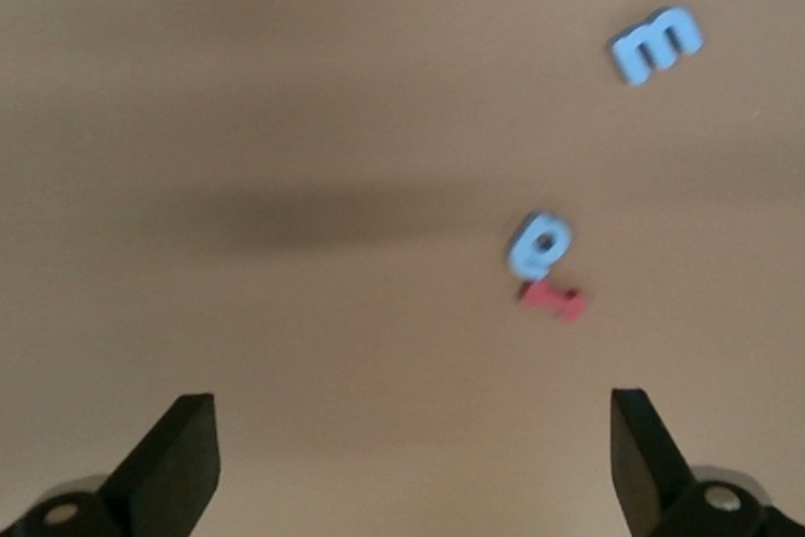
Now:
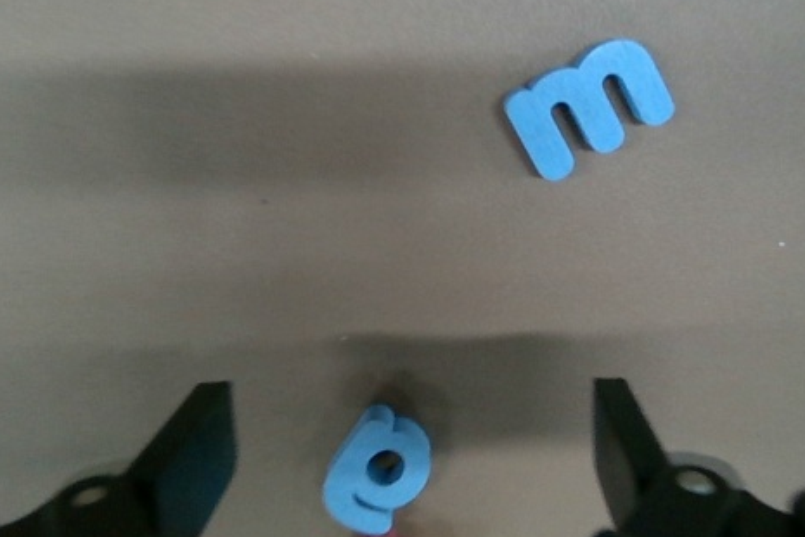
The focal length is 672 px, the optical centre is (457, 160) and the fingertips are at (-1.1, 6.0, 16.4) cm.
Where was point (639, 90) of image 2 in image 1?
[683, 35]
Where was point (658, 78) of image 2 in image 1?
[694, 28]
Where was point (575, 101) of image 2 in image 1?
[649, 42]
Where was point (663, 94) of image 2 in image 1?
[696, 36]
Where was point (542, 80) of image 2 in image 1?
[632, 32]
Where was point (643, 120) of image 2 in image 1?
[685, 50]
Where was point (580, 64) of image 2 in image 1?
[652, 23]
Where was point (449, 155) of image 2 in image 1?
[580, 73]
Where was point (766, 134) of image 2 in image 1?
[750, 53]
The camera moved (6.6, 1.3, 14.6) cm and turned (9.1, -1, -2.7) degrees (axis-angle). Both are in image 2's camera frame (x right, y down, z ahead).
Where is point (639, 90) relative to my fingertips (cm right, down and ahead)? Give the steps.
In image 1: (683, 35)
Lens distortion: small
Corrected for the turn = (683, 35) rotated by (-9.1, 1, 2.7) degrees = (696, 154)
Shift in y = 154 − 90 = 64 px
Pixels from centre = 154 − 160 = -6 px
Depth = (focal length × move down − pixels from centre × move ahead) / shift = (672 × 1.3 − (-6) × 14.6) / 64 = (873.6 − (-87.6)) / 64 = 961.2 / 64 = 15.0 cm
Right of the camera = (x − centre x) × depth / focal length = (639 − 457) × 15.0 / 672 = 4.1 cm
Down from the camera = (y − centre y) × depth / focal length = (90 − 160) × 15.0 / 672 = -1.6 cm
From the fingertips = (right, down, depth) − fingertips = (4.1, -1.6, 15.0) − (-1.1, 6.0, 16.4) = (5.2, -7.6, -1.4) cm
Is that point where the fingertips would close? no
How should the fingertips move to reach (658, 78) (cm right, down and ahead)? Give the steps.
In image 1: (694, 28)
Lens distortion: small
Corrected for the turn = (694, 28) rotated by (-9.1, 1, 2.7) degrees = (707, 147)
Shift in y = 147 − 78 = 69 px
Pixels from centre = 147 − 160 = -13 px
Depth = (focal length × move down − pixels from centre × move ahead) / shift = (672 × 1.3 − (-13) × 14.6) / 69 = (873.6 − (-189.8)) / 69 = 1063.4 / 69 = 15.4 cm
Right of the camera = (x − centre x) × depth / focal length = (658 − 457) × 15.4 / 672 = 4.6 cm
Down from the camera = (y − centre y) × depth / focal length = (78 − 160) × 15.4 / 672 = -1.9 cm
From the fingertips = (right, down, depth) − fingertips = (4.6, -1.9, 15.4) − (-1.1, 6.0, 16.4) = (5.7, -7.9, -1.0) cm
Is that point where the fingertips would close? no
